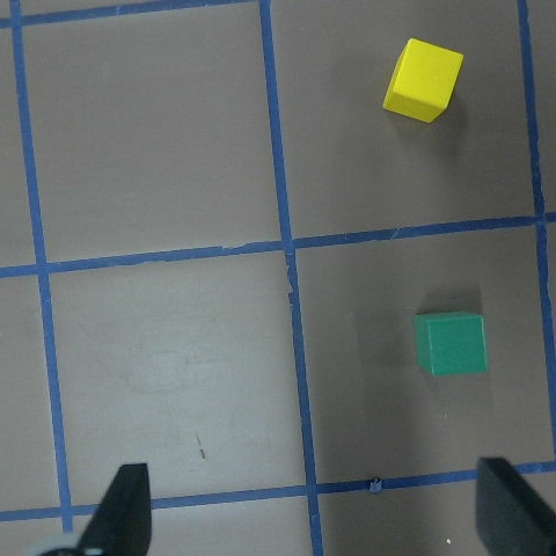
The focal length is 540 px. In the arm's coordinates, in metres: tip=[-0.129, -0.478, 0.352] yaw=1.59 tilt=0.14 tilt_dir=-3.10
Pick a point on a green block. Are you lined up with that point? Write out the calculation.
Green block: pixel (451, 338)
Where the gripper would land: (285, 347)
Gap right in the picture: about 0.142 m
Gap up in the picture: about 0.010 m
Picture right, in the arm's axes = (cos(yaw), sin(yaw)) = (cos(1.59), sin(1.59)) = (-0.019, 1.000)
Picture up, in the arm's axes = (-sin(yaw), cos(yaw)) = (-1.000, -0.019)
Move = gap right * picture right + gap up * picture up = 0.142 * (-0.019, 1.000) + 0.010 * (-1.000, -0.019) = (-0.013, 0.142) m
Target = tip + move = (-0.129, -0.478) + (-0.013, 0.142) = (-0.142, -0.336) m
Length of the move = sqrt((-0.013)^2 + 0.142^2) = 0.143 m
Lined up (within 0.02 m)? 0.143 >= 0.02, so no
